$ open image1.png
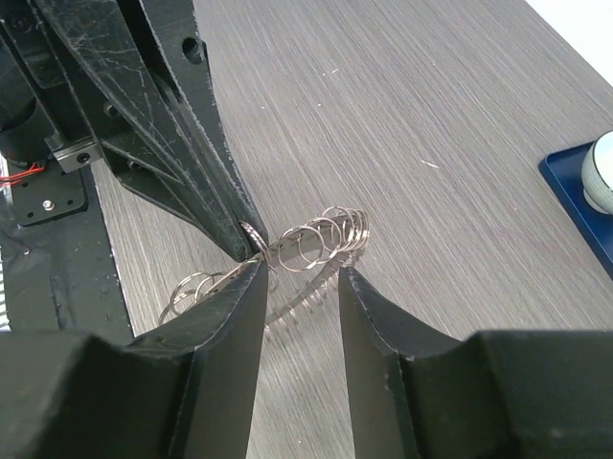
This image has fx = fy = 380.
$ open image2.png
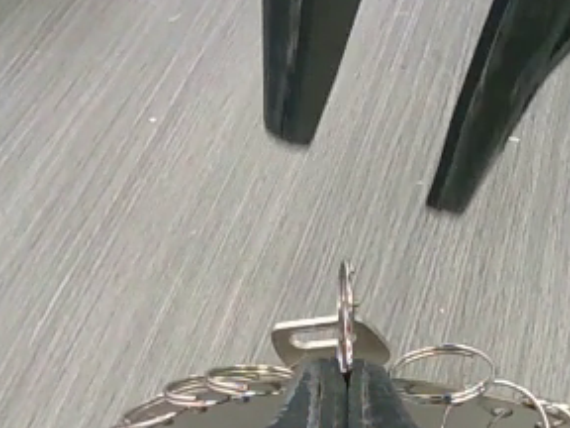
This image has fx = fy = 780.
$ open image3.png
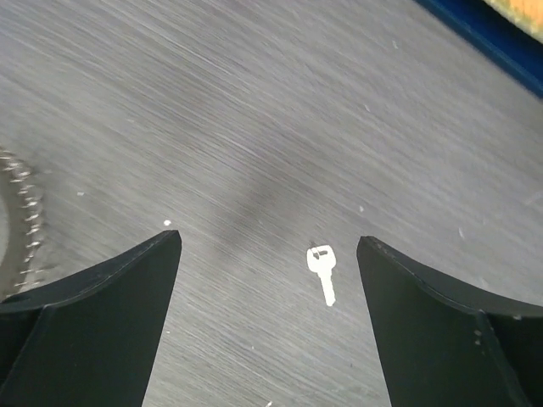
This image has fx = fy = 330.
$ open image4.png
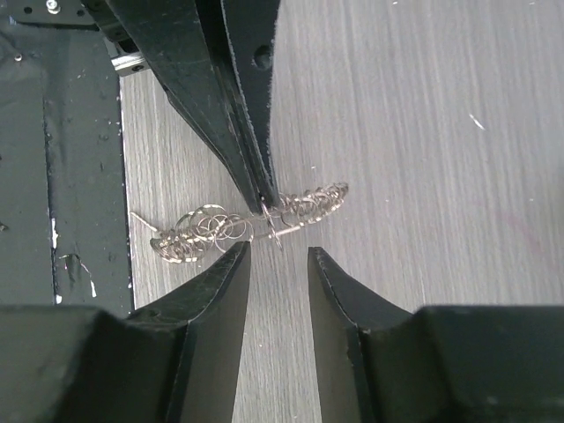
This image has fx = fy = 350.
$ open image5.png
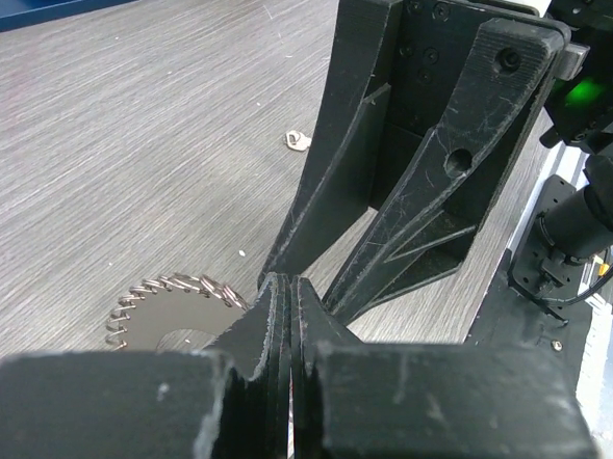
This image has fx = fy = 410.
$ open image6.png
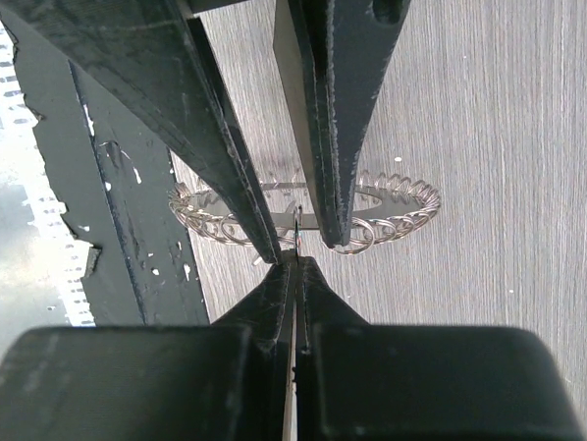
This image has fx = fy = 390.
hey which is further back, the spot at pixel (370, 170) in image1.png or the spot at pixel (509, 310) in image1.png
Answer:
spot at pixel (370, 170) in image1.png
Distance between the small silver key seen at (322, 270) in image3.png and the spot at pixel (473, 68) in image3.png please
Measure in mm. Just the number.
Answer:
232
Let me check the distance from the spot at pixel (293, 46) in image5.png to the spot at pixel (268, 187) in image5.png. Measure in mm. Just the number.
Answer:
217
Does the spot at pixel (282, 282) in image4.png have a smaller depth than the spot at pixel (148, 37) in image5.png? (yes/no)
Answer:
Yes
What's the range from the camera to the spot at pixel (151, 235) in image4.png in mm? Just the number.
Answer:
304
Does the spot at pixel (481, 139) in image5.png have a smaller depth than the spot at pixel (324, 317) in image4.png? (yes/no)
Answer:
No
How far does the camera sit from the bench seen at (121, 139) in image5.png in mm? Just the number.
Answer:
340
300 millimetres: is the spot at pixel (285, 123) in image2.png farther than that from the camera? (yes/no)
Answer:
No
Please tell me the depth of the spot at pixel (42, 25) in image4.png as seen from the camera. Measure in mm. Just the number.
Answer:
293
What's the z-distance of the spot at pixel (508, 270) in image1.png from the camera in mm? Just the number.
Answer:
404
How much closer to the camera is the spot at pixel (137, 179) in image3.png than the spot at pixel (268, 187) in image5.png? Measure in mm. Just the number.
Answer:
73
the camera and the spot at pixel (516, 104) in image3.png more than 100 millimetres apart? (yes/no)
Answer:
Yes
